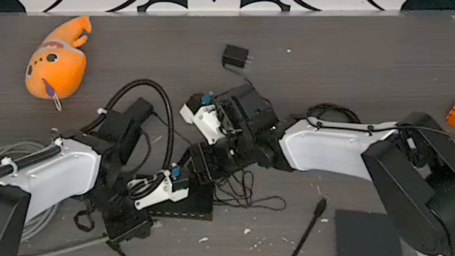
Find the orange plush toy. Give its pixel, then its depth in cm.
(57, 69), 103.3 cm
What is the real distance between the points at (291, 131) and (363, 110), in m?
0.378
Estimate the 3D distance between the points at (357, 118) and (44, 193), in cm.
68.1
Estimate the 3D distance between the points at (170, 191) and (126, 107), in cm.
26.1
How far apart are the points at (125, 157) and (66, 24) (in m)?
0.463
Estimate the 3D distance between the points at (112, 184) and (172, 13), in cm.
62.8
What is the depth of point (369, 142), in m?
0.600
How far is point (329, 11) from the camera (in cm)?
129.3
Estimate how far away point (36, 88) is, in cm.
103.9
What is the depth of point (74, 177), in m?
0.639
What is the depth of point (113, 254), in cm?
88.6
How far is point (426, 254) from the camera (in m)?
0.562
